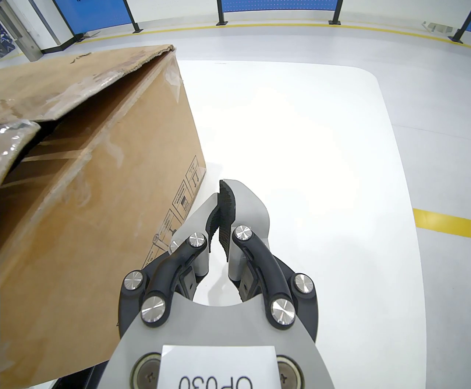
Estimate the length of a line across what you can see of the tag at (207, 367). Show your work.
Actual span ≈ 3.2 cm
Edges: (160, 367), (277, 367)
Apparent span = 277 - 160 = 117 px
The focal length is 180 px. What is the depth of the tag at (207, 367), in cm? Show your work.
Depth = focal length * actual span / apparent span = 180 * 3.2 / 117 = 4.9 cm
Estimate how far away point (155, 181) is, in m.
0.155
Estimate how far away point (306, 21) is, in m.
1.947
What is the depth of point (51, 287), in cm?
8.4
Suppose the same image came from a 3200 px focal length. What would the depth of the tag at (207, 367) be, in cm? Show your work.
Depth = focal length * actual span / apparent span = 3200 * 3.2 / 117 = 87.5 cm
